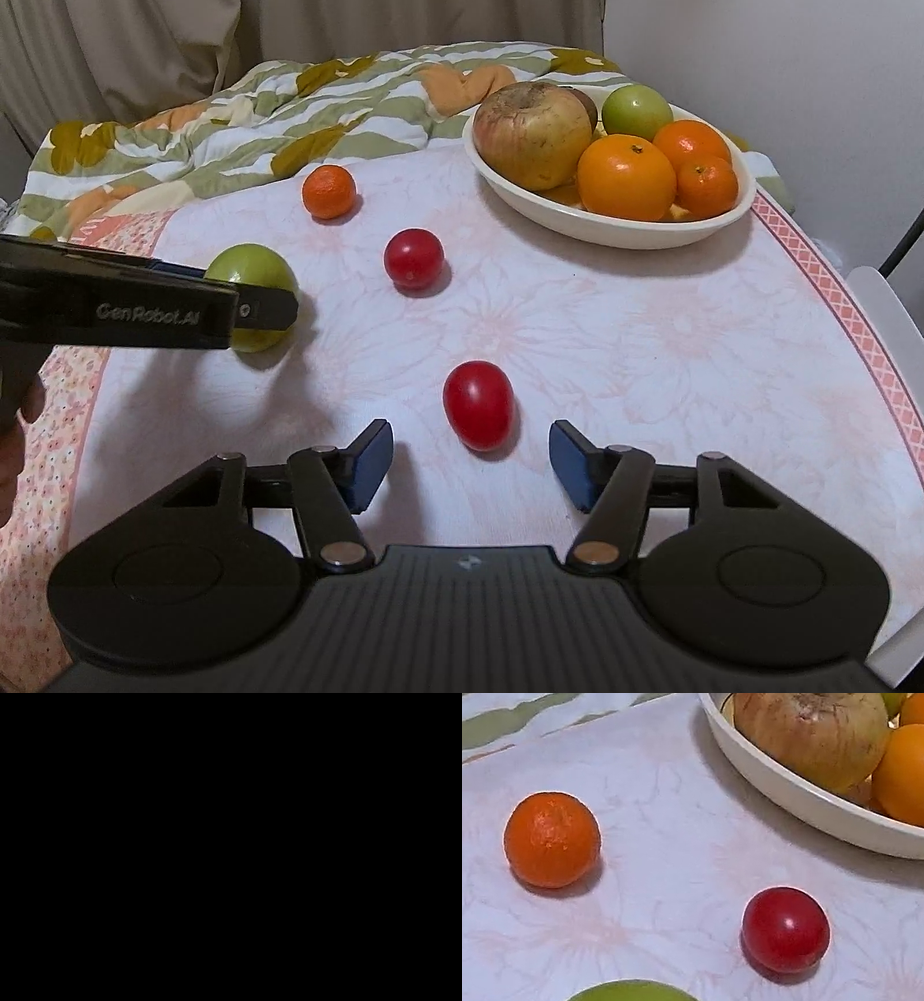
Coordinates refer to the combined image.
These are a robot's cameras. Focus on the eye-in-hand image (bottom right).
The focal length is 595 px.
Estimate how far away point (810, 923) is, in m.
0.202
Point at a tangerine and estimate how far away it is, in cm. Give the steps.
Pixel: (553, 839)
Endpoints: (552, 791), (552, 892)
Size in pixels = 892 - 791 = 101 px
True size ≈ 3.7 cm
Distance = focal length × true size / size in pixels = 595 × 3.7 / 101 = 21.8 cm
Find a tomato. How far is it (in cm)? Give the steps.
Pixel: (784, 929)
Endpoints: (785, 886), (785, 981)
Size in pixels = 981 - 886 = 95 px
True size ≈ 3.4 cm
Distance = focal length × true size / size in pixels = 595 × 3.4 / 95 = 21.3 cm
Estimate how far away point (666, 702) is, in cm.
33.0
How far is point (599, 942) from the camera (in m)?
0.214
